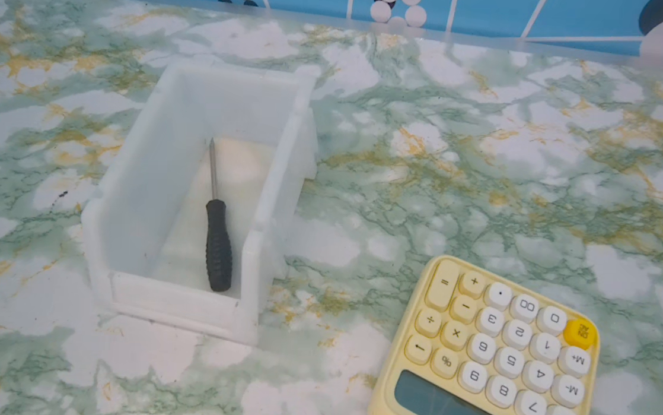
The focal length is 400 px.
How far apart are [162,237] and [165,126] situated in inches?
3.32

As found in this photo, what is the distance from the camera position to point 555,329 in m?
0.254

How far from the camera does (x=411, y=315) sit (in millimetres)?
271

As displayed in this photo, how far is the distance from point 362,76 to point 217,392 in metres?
0.302

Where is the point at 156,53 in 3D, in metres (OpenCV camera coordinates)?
(-0.190, -0.158, 0.451)

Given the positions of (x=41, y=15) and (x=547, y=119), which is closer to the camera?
(x=547, y=119)

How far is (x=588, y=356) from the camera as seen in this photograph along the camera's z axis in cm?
24.4

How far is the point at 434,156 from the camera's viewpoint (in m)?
0.358

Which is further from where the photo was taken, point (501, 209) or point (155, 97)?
point (501, 209)

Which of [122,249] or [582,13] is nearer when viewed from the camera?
[122,249]

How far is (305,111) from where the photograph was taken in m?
0.291

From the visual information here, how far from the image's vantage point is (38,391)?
11.31 inches

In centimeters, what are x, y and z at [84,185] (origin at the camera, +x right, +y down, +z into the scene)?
(-22.3, -1.8, 37.2)

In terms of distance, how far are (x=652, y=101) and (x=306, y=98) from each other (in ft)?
1.087

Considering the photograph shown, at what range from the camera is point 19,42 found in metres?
0.474

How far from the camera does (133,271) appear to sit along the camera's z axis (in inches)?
11.94

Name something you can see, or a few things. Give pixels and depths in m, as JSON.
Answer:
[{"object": "green-and-gold marbled worktop", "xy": [551, 184], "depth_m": 0.335}, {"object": "screwdriver", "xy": [219, 245], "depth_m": 0.310}, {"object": "bin", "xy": [144, 171], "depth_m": 0.299}]

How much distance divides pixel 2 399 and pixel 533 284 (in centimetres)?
39.3
